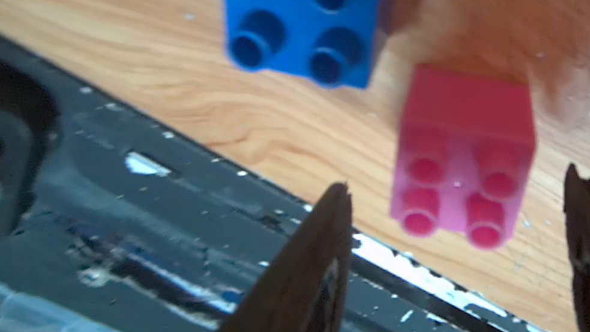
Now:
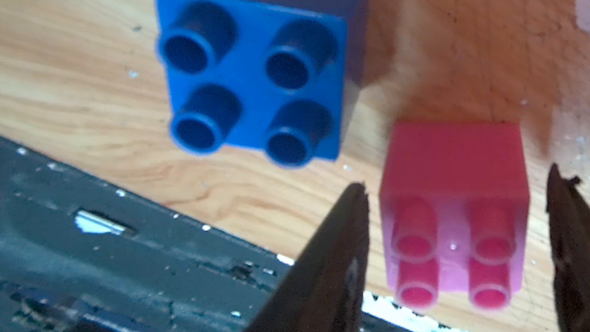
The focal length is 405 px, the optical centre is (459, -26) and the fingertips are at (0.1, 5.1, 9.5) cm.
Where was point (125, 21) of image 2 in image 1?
out of view
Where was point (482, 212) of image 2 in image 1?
[489, 153]
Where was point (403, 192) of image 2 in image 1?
[421, 122]
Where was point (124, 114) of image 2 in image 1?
[178, 54]
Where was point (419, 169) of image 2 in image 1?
[437, 105]
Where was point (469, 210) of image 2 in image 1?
[477, 152]
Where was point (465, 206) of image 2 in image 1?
[474, 147]
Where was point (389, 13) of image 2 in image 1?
out of view
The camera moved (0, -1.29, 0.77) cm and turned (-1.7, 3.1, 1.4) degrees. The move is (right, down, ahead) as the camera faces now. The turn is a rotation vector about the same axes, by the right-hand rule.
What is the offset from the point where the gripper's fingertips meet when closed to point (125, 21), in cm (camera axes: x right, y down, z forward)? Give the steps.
Same point in image 1: out of view, so can't triangulate
Estimated depth ≈ 9.0 cm
Right of the camera = (x − centre x) × depth ÷ focal length = (125 − 459) × 9.0 ÷ 405 = -7.4 cm
Down from the camera = (y − centre y) × depth ÷ focal length = (21 − (-26)) × 9.0 ÷ 405 = 1.0 cm
Offset = (right, down, depth) − fingertips = (-7.4, 1.0, 9.0) − (0.1, 5.1, 9.5) = (-7.5, -4.1, -0.5) cm
Between the fingers? no
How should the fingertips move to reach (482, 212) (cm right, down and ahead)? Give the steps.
Same point in image 1: (489, 153)
Lens distortion: small
With the camera's turn undone = (489, 153) rotated by (1.7, -3.1, -1.4) degrees = (471, 138)
Disparity in y = 138 − 212 = -74 px
Pixels from centre = 138 − (-26) = 164 px
Depth = (focal length × move down − pixels from centre × move ahead) ÷ disparity = (405 × (-1.29) − 164 × 0.77) ÷ (-74) = (-522.45 − 126.28) ÷ (-74) = -648.73 ÷ (-74) = 8.8 cm
Right of the camera ≈ 0.5 cm
Down from the camera ≈ 4.8 cm
Offset = (right, down, depth) − fingertips = (0.5, 4.8, 8.8) − (0.1, 5.1, 9.5) = (0.4, -0.3, -0.7) cm
Between the fingers? yes
